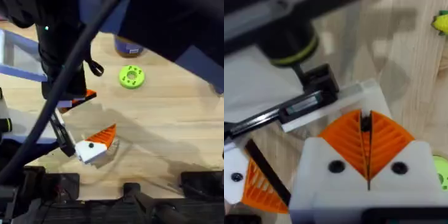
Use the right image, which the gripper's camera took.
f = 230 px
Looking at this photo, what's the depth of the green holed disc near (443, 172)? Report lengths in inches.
15.8 in

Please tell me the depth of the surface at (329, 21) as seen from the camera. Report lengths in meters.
0.336 m

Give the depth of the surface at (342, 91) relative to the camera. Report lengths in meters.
0.189 m

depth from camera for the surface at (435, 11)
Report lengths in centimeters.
32.2 cm

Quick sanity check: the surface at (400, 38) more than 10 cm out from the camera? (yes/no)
yes

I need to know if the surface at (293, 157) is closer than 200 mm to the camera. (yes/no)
no

